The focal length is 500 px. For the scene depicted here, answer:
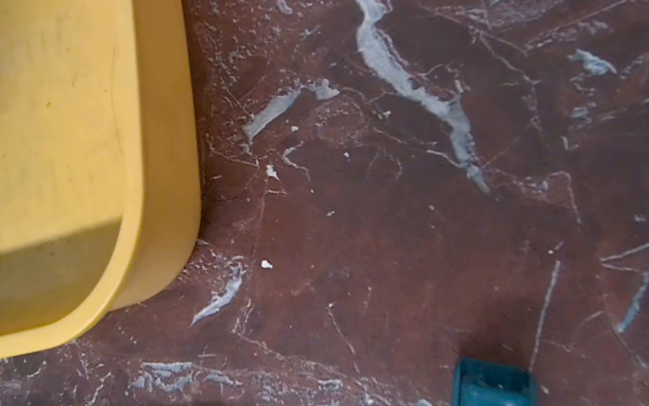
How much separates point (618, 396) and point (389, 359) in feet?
0.261

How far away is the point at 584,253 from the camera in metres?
0.195

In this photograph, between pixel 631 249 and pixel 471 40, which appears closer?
pixel 631 249

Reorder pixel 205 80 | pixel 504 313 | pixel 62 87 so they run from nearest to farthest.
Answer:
pixel 504 313 → pixel 205 80 → pixel 62 87

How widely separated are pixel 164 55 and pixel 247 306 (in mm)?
112

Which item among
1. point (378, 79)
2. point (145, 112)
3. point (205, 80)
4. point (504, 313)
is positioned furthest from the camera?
point (205, 80)

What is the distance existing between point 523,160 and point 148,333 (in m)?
0.189

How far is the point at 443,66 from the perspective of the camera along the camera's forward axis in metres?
0.216

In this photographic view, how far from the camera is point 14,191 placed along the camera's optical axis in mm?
278

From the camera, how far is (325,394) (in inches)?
8.63

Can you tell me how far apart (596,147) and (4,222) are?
0.303 meters

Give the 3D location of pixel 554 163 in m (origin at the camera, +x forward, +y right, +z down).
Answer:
(0.200, 0.087, -0.015)

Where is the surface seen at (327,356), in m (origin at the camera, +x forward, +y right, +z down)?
(0.221, 0.000, 0.061)

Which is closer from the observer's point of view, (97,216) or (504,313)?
(504,313)

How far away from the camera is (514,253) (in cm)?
20.2

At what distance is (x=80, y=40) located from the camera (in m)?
0.274

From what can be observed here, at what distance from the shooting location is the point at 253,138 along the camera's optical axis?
0.786ft

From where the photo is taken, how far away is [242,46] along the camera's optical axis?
9.67 inches

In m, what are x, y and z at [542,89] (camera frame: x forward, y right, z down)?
(0.204, 0.085, -0.043)

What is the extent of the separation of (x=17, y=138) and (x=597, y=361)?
0.307 metres

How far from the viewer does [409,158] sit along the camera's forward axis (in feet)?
0.711

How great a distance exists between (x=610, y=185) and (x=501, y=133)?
0.042m

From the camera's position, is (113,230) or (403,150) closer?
(403,150)
